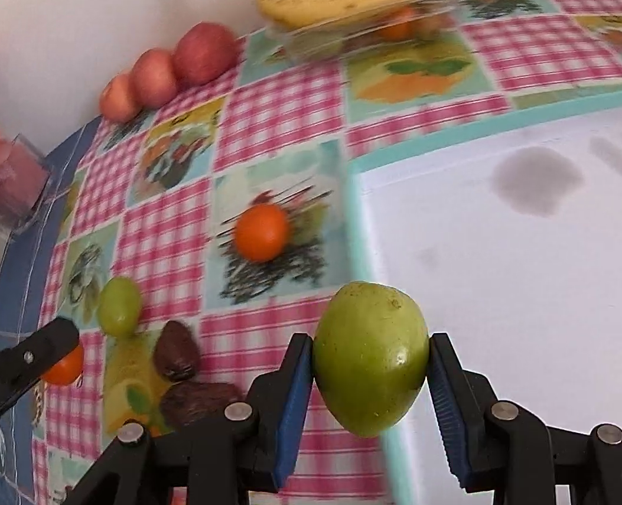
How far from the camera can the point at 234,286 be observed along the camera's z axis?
255mm

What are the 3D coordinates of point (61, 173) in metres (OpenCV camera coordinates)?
(-0.442, -0.133, 0.512)

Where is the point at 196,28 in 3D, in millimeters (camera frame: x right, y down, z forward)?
(-149, -268, 364)

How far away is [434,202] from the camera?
214 mm

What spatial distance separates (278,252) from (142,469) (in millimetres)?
184

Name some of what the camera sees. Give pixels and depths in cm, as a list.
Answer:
- green mango (371, 365): 9.7 cm

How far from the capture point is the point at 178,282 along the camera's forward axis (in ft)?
0.918

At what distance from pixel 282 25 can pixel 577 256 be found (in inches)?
11.68

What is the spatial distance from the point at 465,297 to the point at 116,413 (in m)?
0.286

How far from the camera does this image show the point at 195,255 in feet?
0.930

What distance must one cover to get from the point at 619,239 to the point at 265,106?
30.7 cm

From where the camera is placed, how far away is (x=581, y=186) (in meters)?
0.176

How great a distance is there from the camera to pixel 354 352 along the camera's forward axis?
0.098 meters

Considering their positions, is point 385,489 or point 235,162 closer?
point 385,489

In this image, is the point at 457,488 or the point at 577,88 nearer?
the point at 457,488

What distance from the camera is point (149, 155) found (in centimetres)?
37.2

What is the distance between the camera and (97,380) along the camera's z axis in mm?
279

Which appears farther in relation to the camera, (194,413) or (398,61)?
(398,61)
